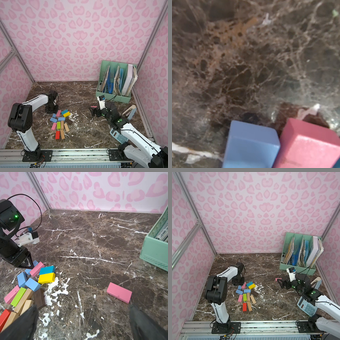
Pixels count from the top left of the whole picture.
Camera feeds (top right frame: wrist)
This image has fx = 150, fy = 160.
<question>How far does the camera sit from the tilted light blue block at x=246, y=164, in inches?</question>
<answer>3.3 inches.</answer>
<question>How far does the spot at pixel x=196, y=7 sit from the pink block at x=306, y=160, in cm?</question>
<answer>9.4 centimetres.</answer>
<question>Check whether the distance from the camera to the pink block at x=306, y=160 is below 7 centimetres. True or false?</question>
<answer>False.</answer>
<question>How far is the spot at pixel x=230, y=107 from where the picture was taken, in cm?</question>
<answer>8.8 centimetres.</answer>
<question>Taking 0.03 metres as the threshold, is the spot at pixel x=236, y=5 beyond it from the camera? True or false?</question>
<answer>True.</answer>
